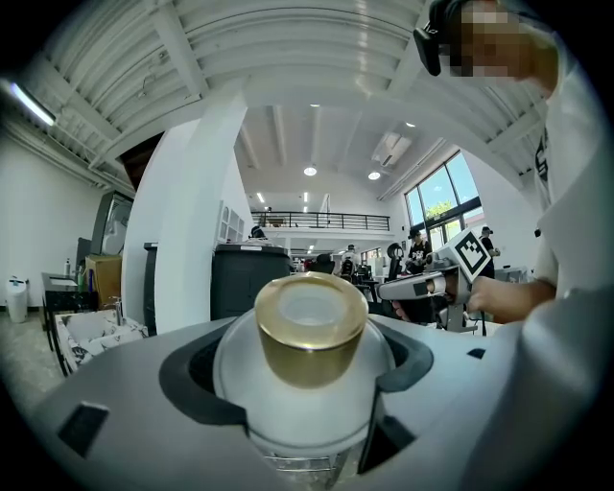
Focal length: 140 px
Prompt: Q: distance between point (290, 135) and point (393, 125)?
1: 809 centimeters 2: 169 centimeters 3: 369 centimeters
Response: 3

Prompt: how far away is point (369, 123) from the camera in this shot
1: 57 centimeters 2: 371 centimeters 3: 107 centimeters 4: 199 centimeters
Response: 2

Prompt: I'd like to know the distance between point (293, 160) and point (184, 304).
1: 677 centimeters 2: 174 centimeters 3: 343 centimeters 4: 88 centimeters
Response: 1

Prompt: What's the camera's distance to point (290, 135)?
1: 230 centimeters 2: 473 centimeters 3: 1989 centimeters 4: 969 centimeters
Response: 2

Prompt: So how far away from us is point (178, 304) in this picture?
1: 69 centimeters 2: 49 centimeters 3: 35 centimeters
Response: 2

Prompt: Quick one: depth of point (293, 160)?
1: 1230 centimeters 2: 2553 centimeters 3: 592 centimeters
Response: 3

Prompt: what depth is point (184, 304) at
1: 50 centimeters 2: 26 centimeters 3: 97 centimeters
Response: 1

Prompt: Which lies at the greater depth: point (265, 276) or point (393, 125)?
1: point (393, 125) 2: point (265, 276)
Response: 1

